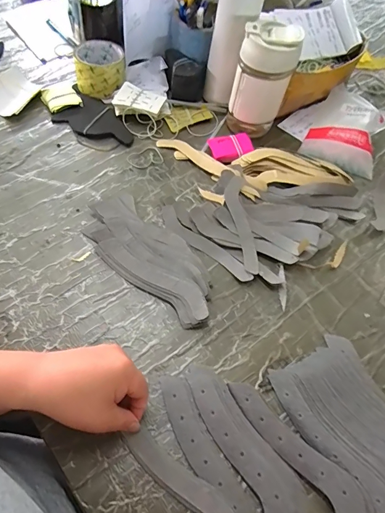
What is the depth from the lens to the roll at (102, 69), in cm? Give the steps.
Edge pixels: (100, 40), (100, 99)
Real span across the line of sight: about 10.8 cm
Span in pixels = 99 - 40 = 59 px
Focal length: about 350 px
Distance from the camera = focal length * real span / span in pixels = 350 * 10.8 / 59 = 64.1 cm
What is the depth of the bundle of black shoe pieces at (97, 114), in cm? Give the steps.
Edge pixels: (59, 111), (130, 145)
Real span across the line of sight: about 13.8 cm
Span in pixels = sqrt((130 - 59)^2 + (145 - 111)^2) = 79 px
Distance from the camera = focal length * real span / span in pixels = 350 * 13.8 / 79 = 61.1 cm
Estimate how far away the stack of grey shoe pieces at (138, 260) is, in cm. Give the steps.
Edge pixels: (90, 206), (207, 304)
Real span across the line of sight: about 20.4 cm
Span in pixels = sqrt((207 - 90)^2 + (304 - 206)^2) = 153 px
Distance from the camera = focal length * real span / span in pixels = 350 * 20.4 / 153 = 46.7 cm
